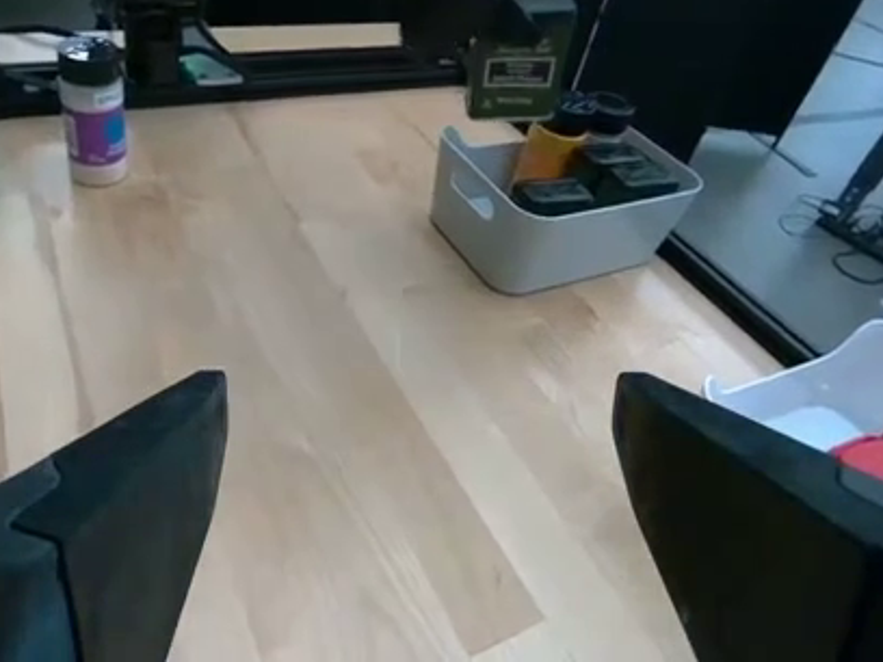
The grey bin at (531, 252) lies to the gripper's right.
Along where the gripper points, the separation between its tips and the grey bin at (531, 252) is 0.401 meters.
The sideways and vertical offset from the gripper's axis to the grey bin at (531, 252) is 0.119 meters right and 0.111 meters down.
